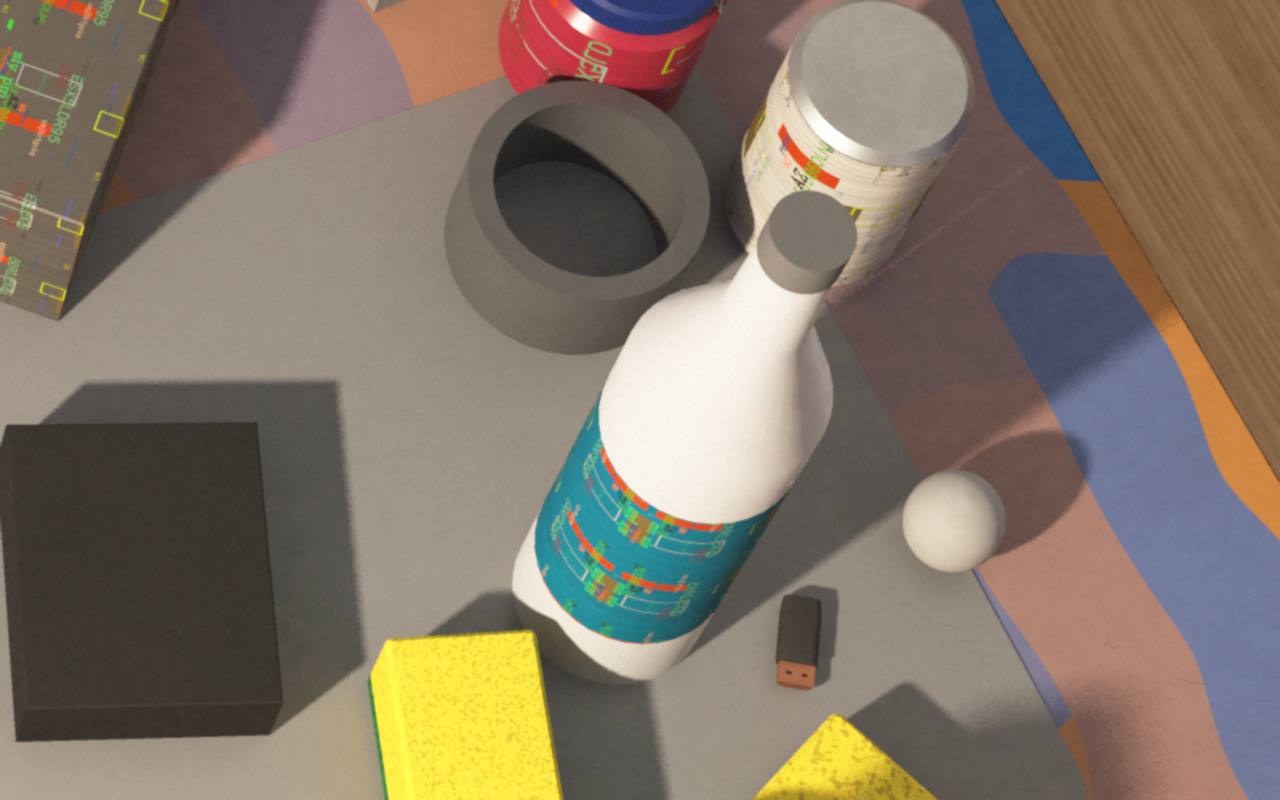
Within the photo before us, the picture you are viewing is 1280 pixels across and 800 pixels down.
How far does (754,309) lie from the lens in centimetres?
161.4

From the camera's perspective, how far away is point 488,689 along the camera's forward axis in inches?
70.02

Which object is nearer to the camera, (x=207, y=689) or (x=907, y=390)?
(x=207, y=689)

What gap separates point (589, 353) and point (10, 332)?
0.740 feet

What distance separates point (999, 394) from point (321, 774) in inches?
12.87

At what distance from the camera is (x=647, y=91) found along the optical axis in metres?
1.902

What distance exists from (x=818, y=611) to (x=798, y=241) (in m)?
0.305

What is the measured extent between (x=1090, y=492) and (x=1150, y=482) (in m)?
0.026

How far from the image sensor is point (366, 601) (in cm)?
182.6

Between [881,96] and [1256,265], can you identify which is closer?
[881,96]

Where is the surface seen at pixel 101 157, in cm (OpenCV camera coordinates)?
(-19.9, -9.0, 179.0)

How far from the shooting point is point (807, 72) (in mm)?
1842

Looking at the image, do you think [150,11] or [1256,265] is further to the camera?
[1256,265]

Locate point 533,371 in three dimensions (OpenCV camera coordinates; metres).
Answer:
(-0.041, -0.011, 1.885)

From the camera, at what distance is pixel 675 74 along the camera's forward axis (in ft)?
6.237

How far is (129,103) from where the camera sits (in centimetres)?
180.3

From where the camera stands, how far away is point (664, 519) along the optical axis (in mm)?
1706
